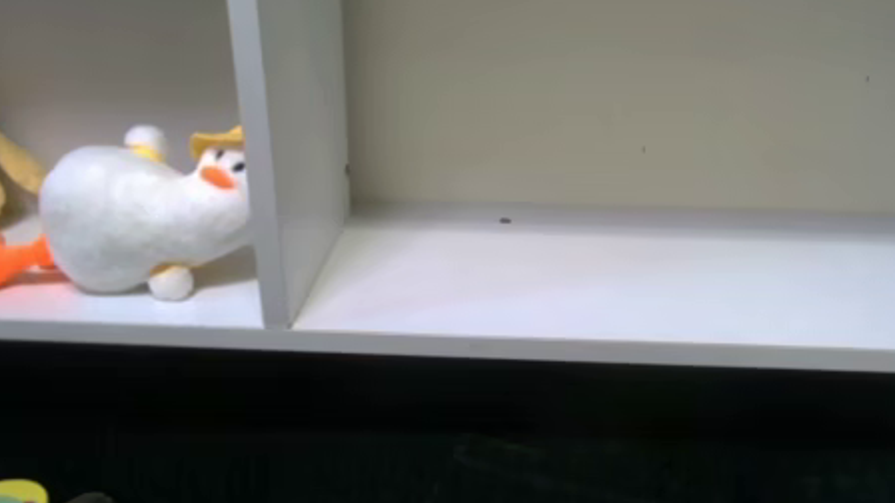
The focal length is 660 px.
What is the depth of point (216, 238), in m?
0.351
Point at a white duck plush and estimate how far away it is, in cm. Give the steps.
Pixel: (142, 222)
Edges: (97, 290), (102, 146)
Span in pixels = sqrt((102 - 97)^2 + (290 - 146)^2) = 144 px
Actual span: about 7.8 cm
Distance = focal length * actual span / span in pixels = 660 * 7.8 / 144 = 35.8 cm
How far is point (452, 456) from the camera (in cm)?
37.2
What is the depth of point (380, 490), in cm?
34.8
